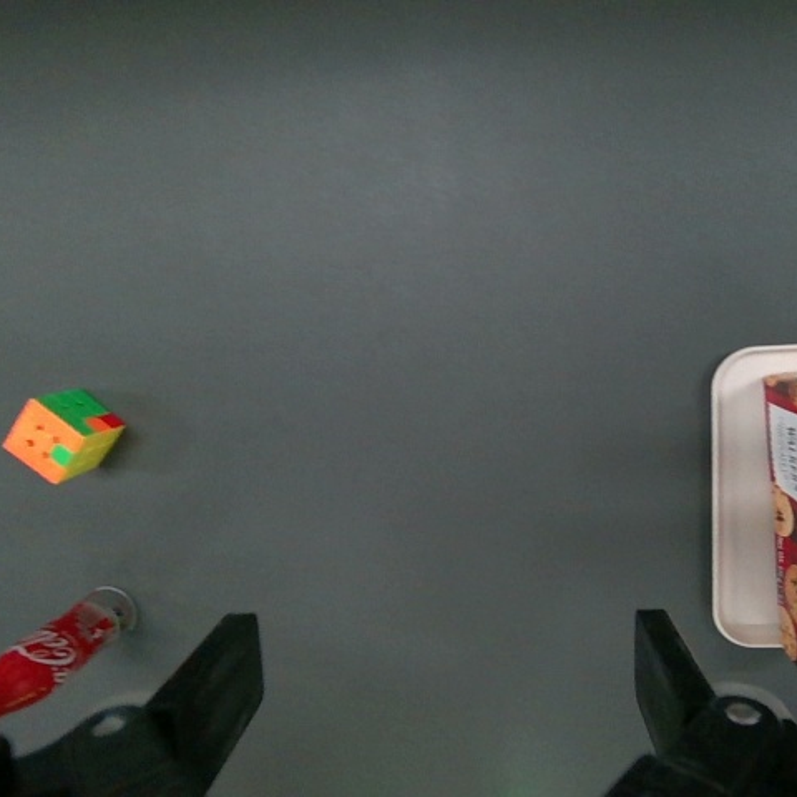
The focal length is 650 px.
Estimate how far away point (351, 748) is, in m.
0.645
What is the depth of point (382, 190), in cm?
53.3
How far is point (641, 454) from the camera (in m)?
0.549
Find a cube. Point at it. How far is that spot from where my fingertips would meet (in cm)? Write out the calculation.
Where the fingertips would meet: pixel (441, 613), depth ≈ 16.3 cm
Cube: pixel (63, 434), depth ≈ 56.0 cm
Ahead = object depth - fingertip depth = 56.0 - 16.3 = 39.7 cm
Right of the fingertips ≈ -36.0 cm
Down from the fingertips ≈ -2.9 cm
Total distance = sqrt(ahead^2 + right^2 + down^2) = sqrt(39.7^2 + (-36.0)^2 + (-2.9)^2) = 53.7 cm
